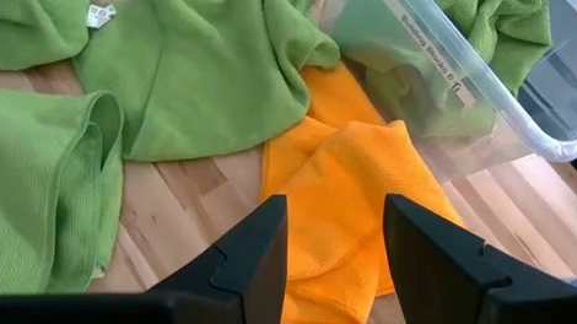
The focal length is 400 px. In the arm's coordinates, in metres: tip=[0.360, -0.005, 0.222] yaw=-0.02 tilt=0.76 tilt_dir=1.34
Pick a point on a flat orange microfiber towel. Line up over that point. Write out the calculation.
Flat orange microfiber towel: pixel (351, 222)
Going straight down, the gripper lands at: (259, 270)
Gap right in the picture ~ 0.074 m
Gap up in the picture ~ 0.039 m
Picture right, in the arm's axes = (cos(yaw), sin(yaw)) = (cos(-0.02), sin(-0.02)) = (1.000, -0.020)
Picture up, in the arm's axes = (-sin(yaw), cos(yaw)) = (0.020, 1.000)
Move = gap right * picture right + gap up * picture up = 0.074 * (1.000, -0.020) + 0.039 * (0.020, 1.000) = (0.075, 0.038) m
New position = tip + move = (0.360, -0.005) + (0.075, 0.038) = (0.435, 0.033) m
Length of the move = sqrt(0.075**2 + 0.038**2) = 0.084 m
Lined up before the move (within 0.02 m)? 0.084 >= 0.02, so no
